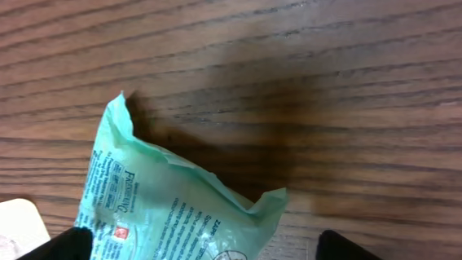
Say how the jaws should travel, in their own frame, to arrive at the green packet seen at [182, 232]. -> 8 millimetres left / 2 millimetres up / 2 millimetres forward
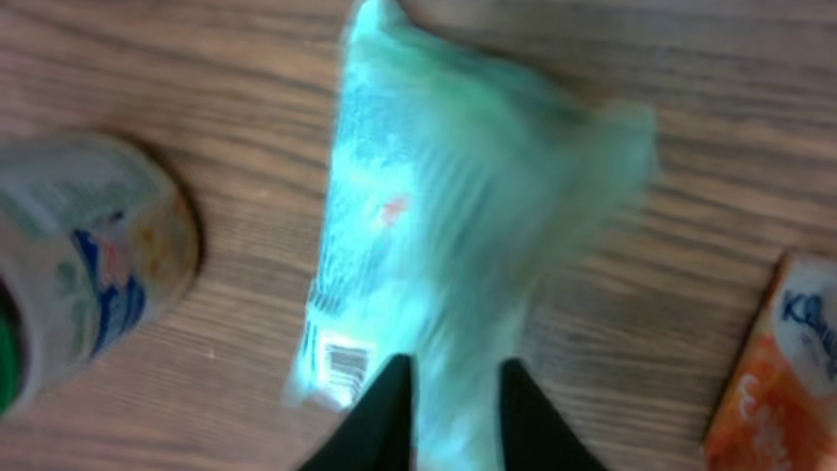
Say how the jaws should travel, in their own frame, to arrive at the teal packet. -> 6 millimetres right / 25 millimetres up / 54 millimetres forward
